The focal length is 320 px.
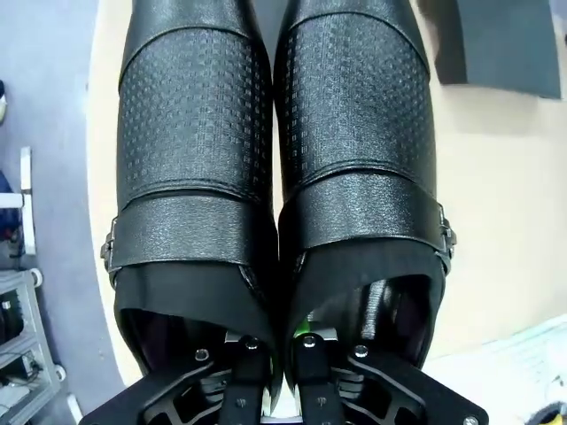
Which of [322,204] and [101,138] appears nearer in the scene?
[322,204]

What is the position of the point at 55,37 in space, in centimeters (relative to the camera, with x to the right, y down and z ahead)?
(-117.6, -92.9, 116.7)

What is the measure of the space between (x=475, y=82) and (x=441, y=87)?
0.208ft

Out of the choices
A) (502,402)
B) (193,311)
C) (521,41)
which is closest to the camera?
(193,311)

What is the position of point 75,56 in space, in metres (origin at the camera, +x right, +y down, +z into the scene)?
(-1.007, -0.783, 1.190)

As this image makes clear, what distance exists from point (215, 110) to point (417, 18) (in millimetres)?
431

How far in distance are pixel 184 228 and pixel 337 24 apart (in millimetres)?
99

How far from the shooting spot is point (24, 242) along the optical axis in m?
1.211

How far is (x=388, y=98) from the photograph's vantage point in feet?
0.367

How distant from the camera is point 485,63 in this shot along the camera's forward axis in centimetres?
31.8

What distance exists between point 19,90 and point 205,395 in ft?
6.145

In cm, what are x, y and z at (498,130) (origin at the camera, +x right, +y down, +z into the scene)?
(32.2, -13.0, 39.3)

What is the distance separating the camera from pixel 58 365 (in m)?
1.235

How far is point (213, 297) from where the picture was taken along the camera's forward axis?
98 millimetres

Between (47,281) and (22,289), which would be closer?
(22,289)

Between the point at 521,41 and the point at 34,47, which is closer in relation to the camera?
the point at 521,41

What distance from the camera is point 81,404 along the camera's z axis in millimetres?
1273

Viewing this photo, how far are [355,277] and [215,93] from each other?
0.269 ft

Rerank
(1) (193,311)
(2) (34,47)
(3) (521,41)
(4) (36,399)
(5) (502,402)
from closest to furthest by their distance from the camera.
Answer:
(1) (193,311)
(3) (521,41)
(5) (502,402)
(4) (36,399)
(2) (34,47)

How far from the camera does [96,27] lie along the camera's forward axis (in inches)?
13.81

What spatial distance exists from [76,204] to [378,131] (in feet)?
4.865

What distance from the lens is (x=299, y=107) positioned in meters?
0.120

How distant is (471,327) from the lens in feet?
1.315
